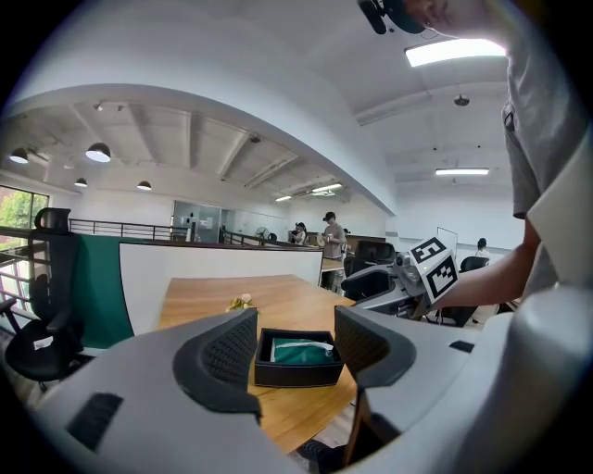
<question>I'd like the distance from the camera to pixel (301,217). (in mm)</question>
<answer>5849 mm</answer>
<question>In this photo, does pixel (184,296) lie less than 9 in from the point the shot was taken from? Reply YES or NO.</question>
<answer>NO</answer>
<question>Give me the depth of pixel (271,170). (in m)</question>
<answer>4.529 m</answer>
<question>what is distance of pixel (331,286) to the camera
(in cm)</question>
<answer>272.3 cm</answer>
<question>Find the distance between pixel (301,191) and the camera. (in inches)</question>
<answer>209.9 in</answer>
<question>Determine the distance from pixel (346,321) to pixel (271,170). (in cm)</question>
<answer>512.1 cm</answer>
